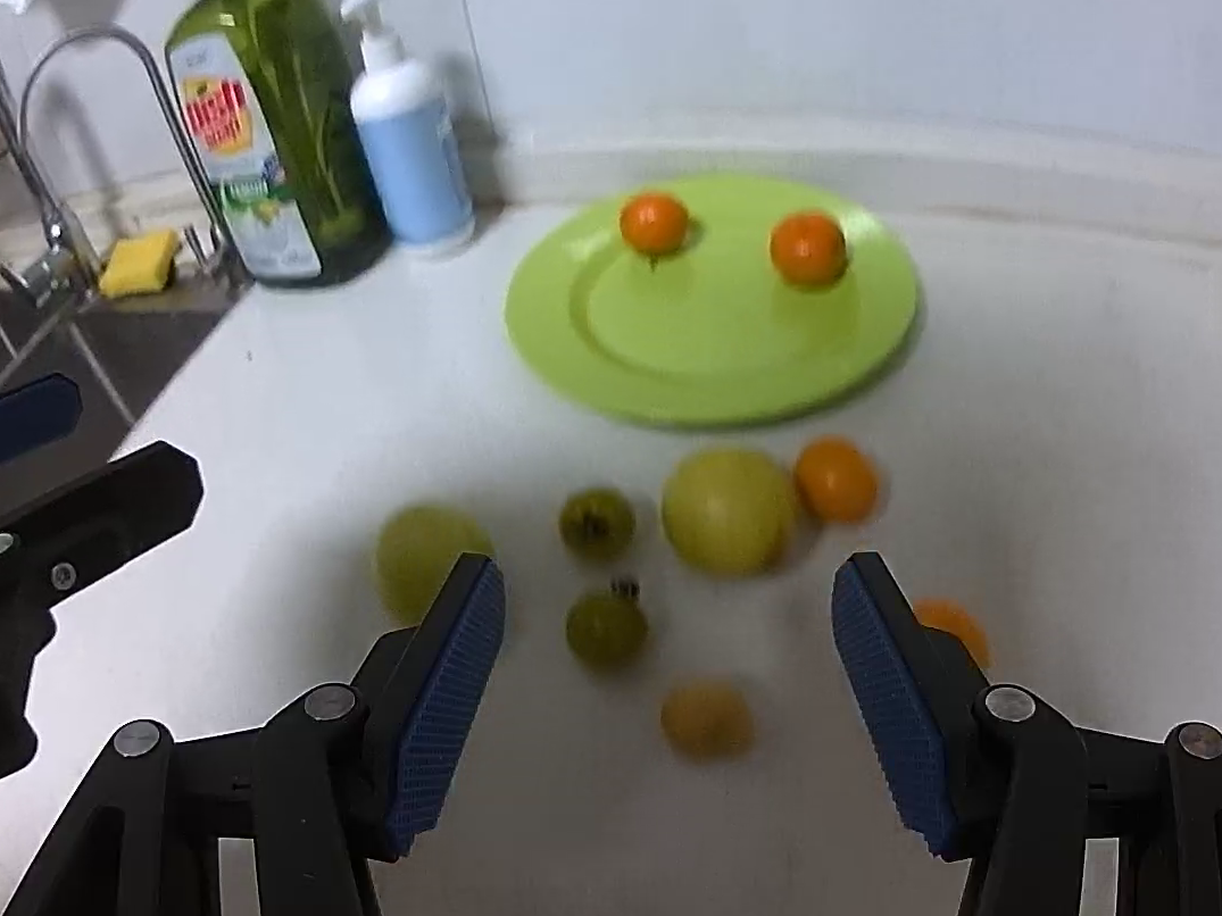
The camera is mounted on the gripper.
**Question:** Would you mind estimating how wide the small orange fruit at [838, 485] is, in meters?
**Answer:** 0.036

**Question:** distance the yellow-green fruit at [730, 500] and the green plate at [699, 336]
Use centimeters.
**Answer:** 14.1

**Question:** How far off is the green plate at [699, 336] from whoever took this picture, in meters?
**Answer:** 0.364

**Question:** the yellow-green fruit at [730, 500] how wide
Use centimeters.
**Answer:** 4.7

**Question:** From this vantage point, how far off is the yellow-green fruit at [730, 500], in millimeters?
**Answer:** 237

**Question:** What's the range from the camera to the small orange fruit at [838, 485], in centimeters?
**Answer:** 26.0

